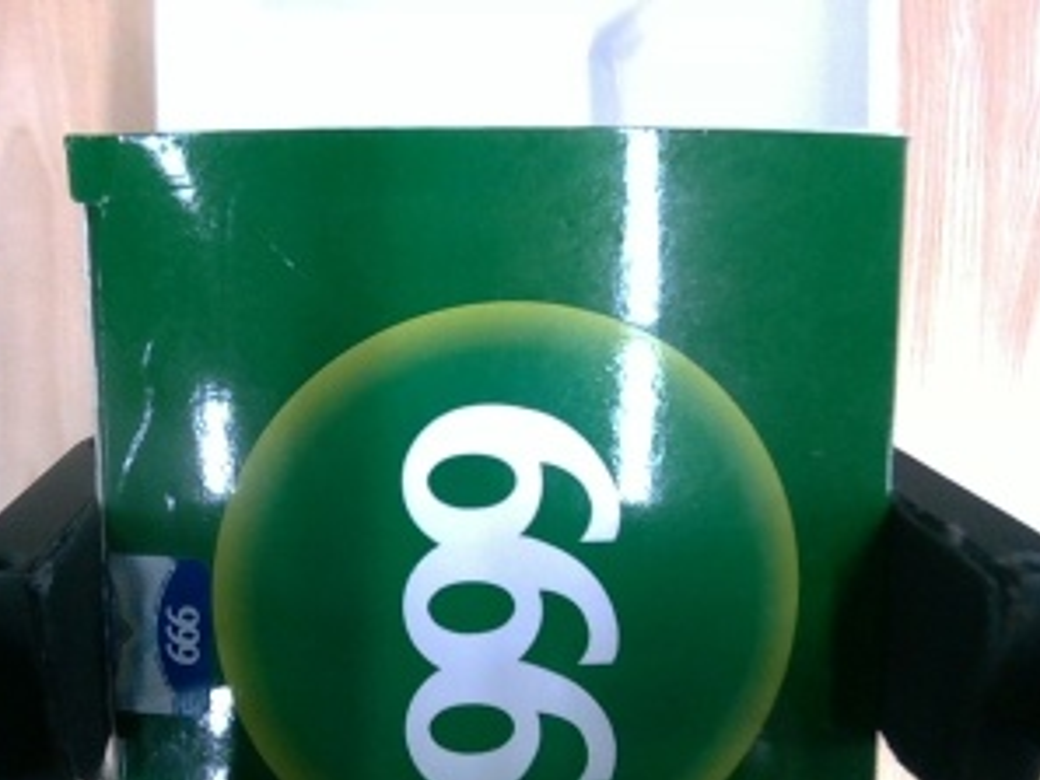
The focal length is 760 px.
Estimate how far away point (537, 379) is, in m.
0.061
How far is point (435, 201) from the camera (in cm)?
6.0
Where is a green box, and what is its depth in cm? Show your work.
Pixel: (498, 355)
Endpoints: (101, 481), (882, 485)
Size in pixels = sqrt((882 - 101)^2 + (485 - 481)^2) = 781 px
Actual size ≈ 6.8 cm
Depth = focal length * actual size / size in pixels = 760 * 6.8 / 781 = 6.6 cm
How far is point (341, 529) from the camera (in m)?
0.062
